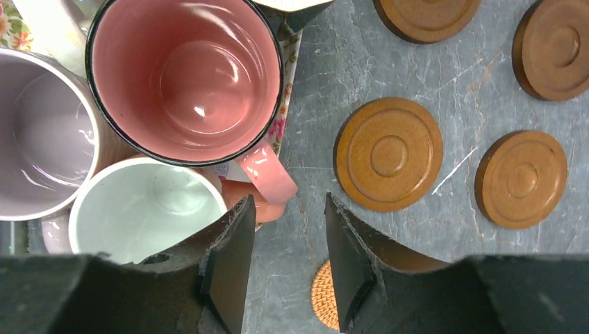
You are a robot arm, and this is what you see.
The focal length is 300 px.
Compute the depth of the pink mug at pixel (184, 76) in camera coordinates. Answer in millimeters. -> 235mm
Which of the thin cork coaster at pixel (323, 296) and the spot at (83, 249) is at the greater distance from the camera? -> The thin cork coaster at pixel (323, 296)
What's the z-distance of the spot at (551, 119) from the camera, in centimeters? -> 32.7cm
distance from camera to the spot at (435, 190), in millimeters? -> 314mm
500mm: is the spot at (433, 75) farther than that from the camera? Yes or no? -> No
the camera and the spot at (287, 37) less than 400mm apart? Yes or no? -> Yes
